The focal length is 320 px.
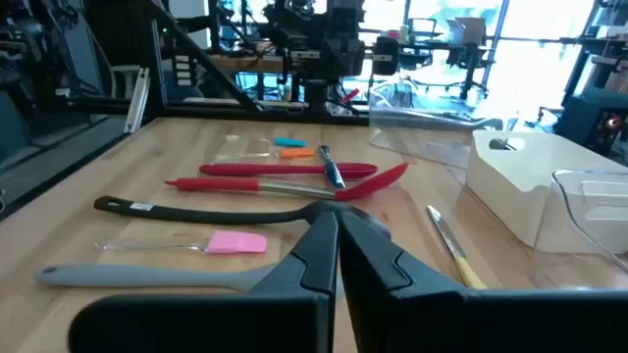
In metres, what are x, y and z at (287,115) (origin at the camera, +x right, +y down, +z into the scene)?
(-0.055, -0.137, 0.728)

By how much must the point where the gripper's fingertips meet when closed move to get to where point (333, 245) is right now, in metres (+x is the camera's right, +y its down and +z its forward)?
(-0.005, -0.001, -0.030)

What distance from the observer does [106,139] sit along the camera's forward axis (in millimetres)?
604

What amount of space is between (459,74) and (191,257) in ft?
17.271

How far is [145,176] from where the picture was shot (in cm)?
46.5

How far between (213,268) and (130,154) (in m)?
0.331

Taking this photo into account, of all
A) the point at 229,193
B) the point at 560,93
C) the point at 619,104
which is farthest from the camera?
the point at 560,93

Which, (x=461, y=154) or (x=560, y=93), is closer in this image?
(x=461, y=154)

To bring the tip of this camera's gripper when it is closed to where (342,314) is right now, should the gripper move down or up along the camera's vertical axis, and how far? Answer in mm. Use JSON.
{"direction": "down", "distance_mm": 99}

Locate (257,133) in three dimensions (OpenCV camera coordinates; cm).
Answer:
(-11.2, -8.5, 65.6)

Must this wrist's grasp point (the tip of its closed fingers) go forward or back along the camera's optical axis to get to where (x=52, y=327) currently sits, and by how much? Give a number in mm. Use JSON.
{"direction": "forward", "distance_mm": 134}

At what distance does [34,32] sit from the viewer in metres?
0.617

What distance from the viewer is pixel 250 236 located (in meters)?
0.348

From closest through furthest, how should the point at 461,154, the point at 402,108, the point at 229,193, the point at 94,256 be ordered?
1. the point at 94,256
2. the point at 229,193
3. the point at 461,154
4. the point at 402,108

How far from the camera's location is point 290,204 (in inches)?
16.52

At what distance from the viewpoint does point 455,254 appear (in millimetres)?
342

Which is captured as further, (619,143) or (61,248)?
(619,143)

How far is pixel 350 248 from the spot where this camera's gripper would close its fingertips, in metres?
0.022

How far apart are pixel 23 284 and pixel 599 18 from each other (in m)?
5.306

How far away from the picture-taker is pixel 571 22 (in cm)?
407.9

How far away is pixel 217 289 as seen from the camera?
0.283 meters

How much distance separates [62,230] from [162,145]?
258 millimetres

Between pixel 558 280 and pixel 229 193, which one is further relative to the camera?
pixel 229 193

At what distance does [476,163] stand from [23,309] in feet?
1.732

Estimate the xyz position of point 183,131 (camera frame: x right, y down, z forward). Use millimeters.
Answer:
(-260, -88, 646)

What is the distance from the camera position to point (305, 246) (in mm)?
78

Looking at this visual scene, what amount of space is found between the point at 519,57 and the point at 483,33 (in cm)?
65.7
